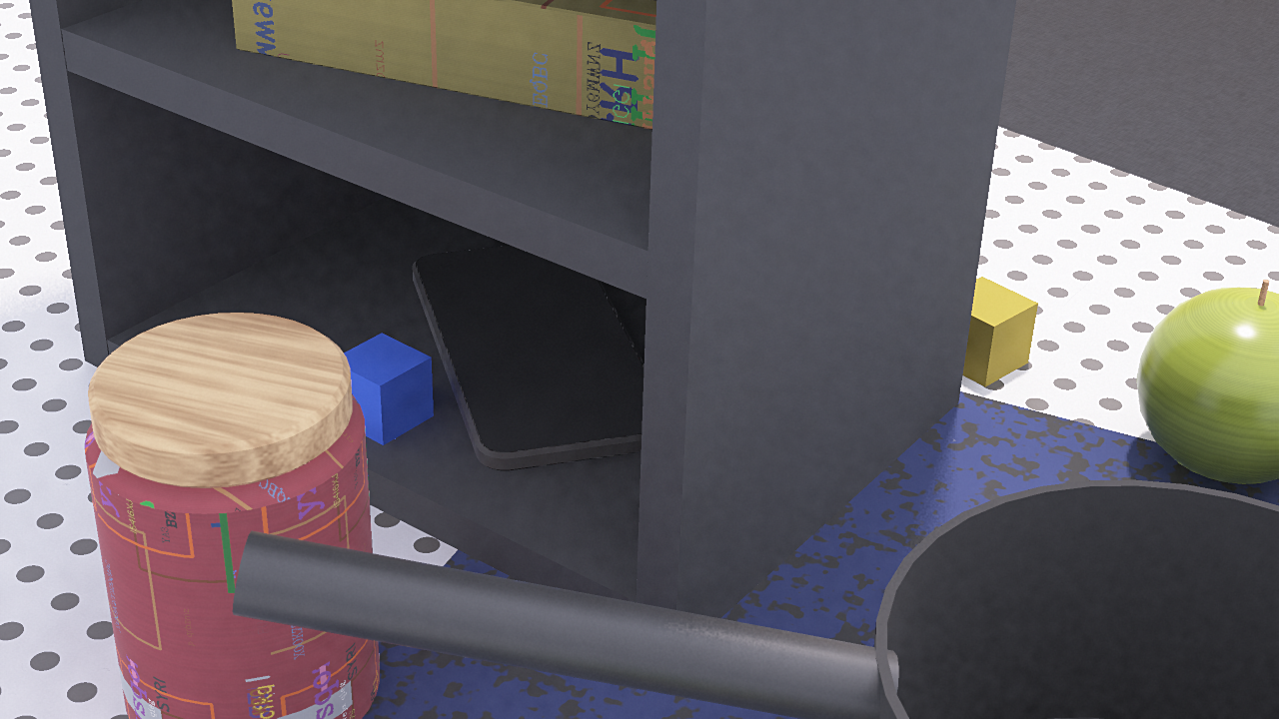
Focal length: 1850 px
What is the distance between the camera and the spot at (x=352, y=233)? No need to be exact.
0.84 m
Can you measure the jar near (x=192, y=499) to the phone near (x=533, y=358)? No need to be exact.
0.24 m
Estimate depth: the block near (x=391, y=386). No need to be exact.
0.69 m
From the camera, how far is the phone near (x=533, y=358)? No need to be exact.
0.74 m
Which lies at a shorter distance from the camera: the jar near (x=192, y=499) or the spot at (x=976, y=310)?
the jar near (x=192, y=499)
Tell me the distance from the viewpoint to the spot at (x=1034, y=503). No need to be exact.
0.55 m
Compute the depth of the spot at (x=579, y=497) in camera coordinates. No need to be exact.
0.67 m
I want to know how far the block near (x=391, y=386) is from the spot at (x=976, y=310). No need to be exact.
0.25 m
